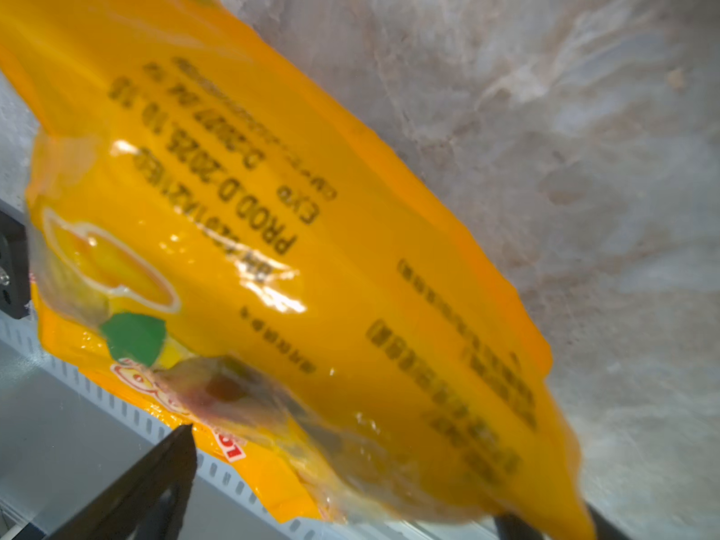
Q: Where along the depth axis is the surface at (24, 321), counting from the camera?
[a] 94.8 cm
[b] 43.5 cm
[c] 9.1 cm
[d] 19.9 cm
A: d
Q: Which of the surface at (153, 514) or the surface at (654, 276) is the shorter distance from the camera?
[a] the surface at (654, 276)
[b] the surface at (153, 514)
A: b
Q: Which object lies further away from the lens, the surface at (25, 161) or the surface at (571, 349)?
[a] the surface at (571, 349)
[b] the surface at (25, 161)
A: b
Q: the depth at the surface at (541, 260)?
[a] 21.4 cm
[b] 10.0 cm
A: b
Q: Estimate the distance that separates the surface at (153, 514) and the surface at (25, 161).
[a] 18.2 cm
[b] 26.1 cm
A: a
